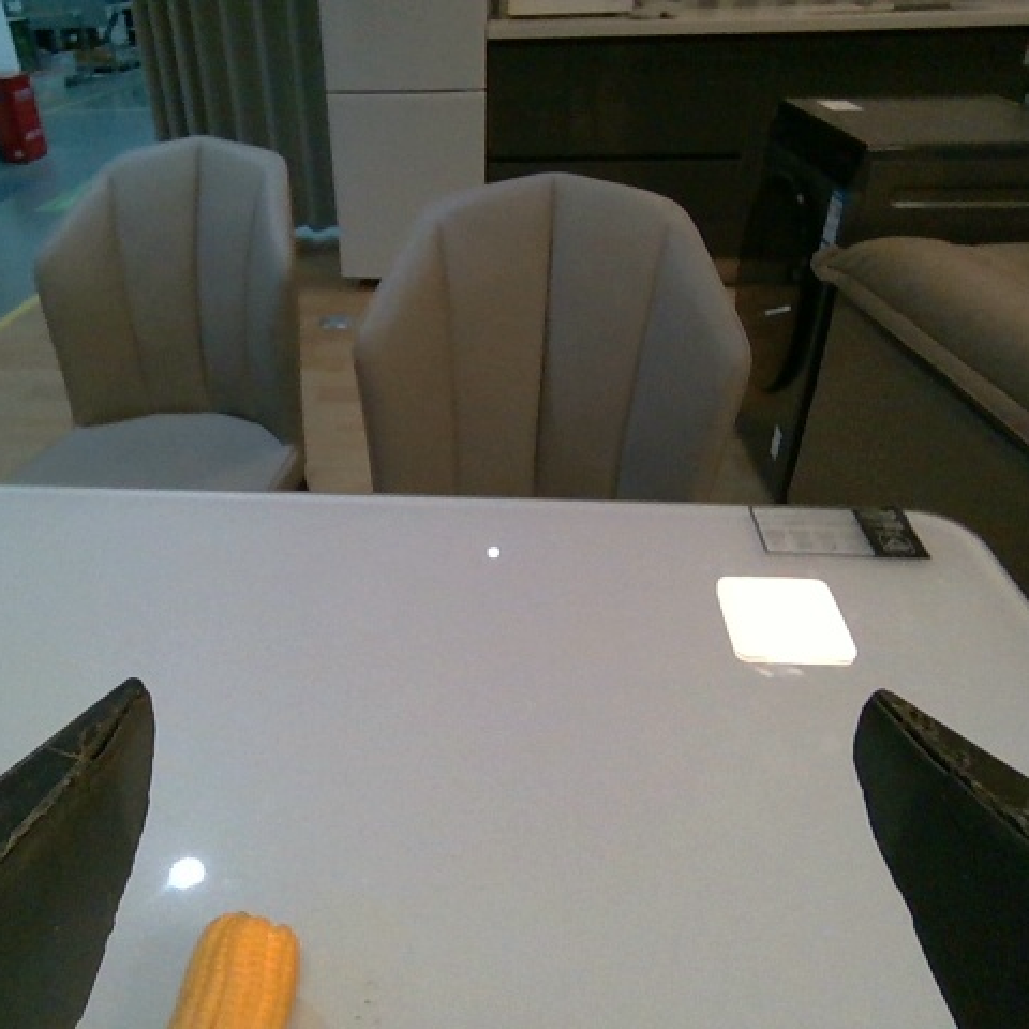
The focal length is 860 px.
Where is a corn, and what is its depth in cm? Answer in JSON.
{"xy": [236, 976], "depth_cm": 37.1}
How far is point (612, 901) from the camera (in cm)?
46.6
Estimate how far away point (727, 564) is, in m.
0.740
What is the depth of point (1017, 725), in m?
0.577
